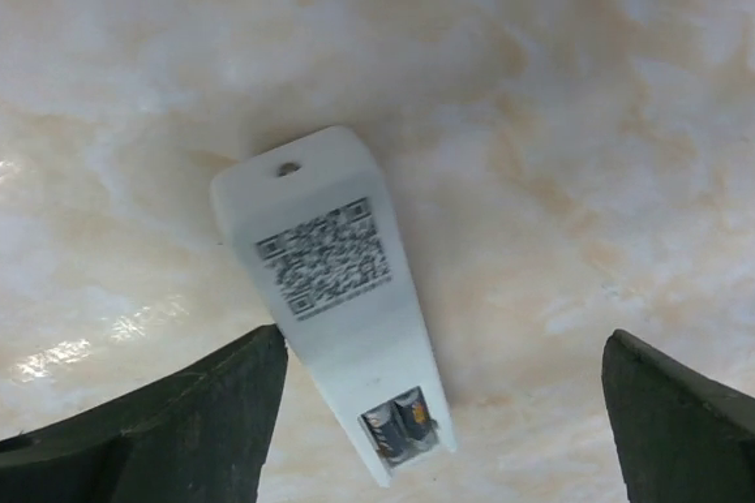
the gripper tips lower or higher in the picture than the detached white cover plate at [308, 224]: Lower.
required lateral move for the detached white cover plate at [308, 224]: Left.
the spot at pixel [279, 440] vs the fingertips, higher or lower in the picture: Lower.
